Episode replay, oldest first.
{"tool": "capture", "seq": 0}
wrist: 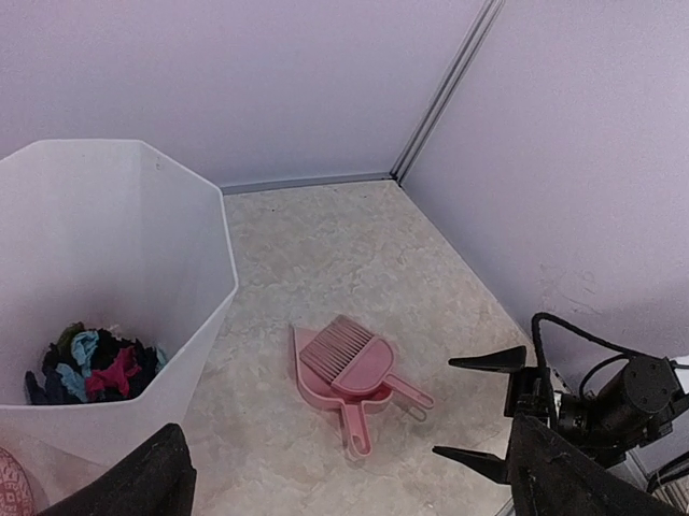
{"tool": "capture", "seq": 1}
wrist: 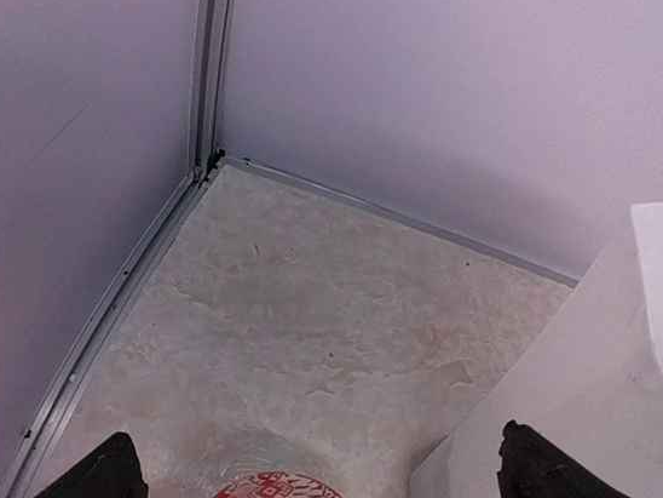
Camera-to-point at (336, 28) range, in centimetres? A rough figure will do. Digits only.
42

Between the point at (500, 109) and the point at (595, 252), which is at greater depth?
point at (595, 252)

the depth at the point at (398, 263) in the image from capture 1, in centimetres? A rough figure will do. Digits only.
50

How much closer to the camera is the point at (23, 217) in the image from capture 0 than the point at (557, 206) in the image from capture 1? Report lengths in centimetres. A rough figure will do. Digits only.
29

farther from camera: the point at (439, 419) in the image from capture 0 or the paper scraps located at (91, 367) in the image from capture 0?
point at (439, 419) in the image from capture 0

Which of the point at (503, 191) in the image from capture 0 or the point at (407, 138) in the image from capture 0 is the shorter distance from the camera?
point at (503, 191) in the image from capture 0

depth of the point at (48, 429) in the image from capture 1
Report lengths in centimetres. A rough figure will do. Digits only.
29

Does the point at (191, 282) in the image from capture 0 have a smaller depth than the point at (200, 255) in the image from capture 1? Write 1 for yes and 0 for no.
1

